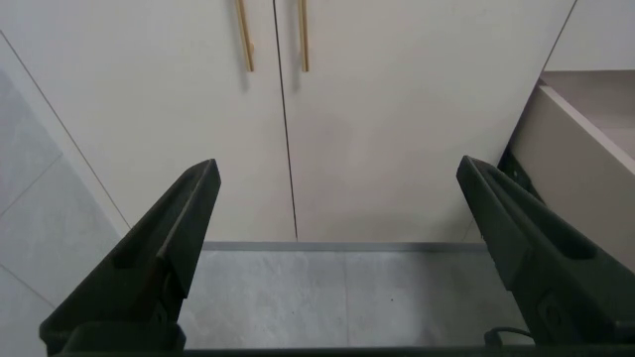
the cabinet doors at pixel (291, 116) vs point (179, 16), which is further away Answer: the cabinet doors at pixel (291, 116)
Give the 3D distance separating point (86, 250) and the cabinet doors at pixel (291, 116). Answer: 53.9 cm
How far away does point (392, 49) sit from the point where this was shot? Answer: 48.0 cm
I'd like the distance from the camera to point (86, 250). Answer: 69.6 cm
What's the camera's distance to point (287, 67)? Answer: 50.3 cm
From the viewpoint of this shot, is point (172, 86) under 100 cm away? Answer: yes
